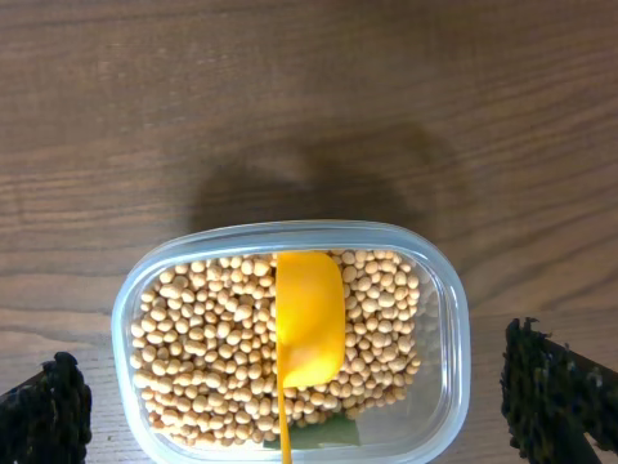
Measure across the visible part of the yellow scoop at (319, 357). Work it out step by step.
True size ~ 3.2 cm
Edge pixels: (277, 357), (344, 357)
Apparent size = 344 - 277 = 67 px
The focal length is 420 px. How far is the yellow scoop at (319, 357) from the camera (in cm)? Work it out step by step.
Distance = focal length * true size / apparent size = 420 * 3.2 / 67 = 20.1 cm
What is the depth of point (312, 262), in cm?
19.6
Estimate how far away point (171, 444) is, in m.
0.203
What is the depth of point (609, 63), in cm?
23.3
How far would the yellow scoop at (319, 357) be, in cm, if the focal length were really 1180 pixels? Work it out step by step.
Distance = focal length * true size / apparent size = 1180 * 3.2 / 67 = 56.4 cm
